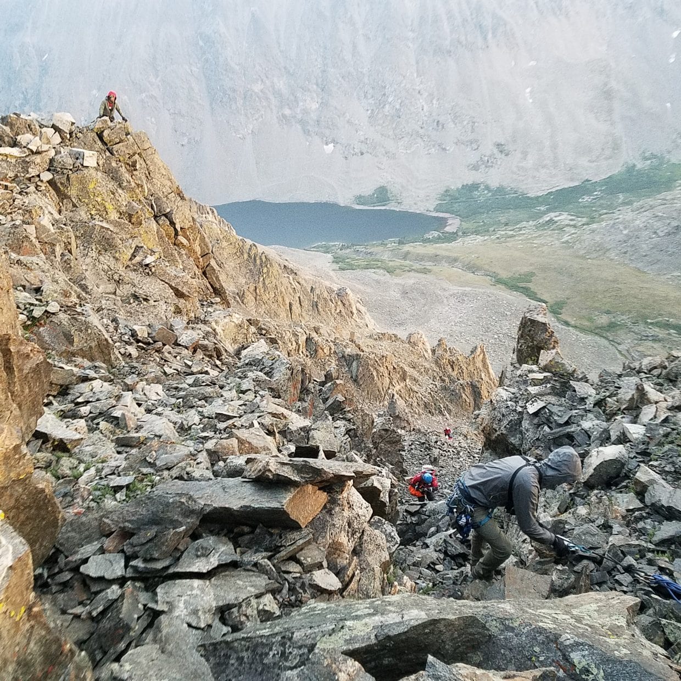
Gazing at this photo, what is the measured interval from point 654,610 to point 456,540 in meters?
4.64

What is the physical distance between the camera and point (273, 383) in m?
12.3

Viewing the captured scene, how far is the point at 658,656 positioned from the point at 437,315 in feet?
238

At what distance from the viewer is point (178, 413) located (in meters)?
8.76

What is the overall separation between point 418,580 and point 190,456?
4651mm

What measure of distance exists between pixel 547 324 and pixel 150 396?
15561 millimetres

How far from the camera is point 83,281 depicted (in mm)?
13484

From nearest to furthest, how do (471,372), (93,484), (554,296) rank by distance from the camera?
1. (93,484)
2. (471,372)
3. (554,296)

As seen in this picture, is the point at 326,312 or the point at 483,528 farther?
the point at 326,312

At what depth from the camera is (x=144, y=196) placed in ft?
58.8

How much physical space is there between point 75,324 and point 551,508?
10.8 metres

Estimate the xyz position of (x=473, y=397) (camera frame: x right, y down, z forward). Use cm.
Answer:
(1019, 439, 3388)

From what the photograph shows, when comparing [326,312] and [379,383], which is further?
[326,312]

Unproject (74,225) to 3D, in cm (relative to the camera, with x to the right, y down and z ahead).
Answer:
(-905, -389, 1505)

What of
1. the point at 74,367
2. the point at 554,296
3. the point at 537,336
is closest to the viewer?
the point at 74,367

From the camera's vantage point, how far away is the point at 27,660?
258 cm

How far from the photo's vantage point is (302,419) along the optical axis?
10.2m

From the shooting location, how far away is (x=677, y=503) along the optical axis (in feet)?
22.9

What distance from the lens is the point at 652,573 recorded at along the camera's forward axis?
5.83 m

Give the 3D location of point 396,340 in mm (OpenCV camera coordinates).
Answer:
(5123, -25, 40688)

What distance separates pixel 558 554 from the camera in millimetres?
6785

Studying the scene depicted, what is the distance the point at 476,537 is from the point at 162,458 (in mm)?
5156
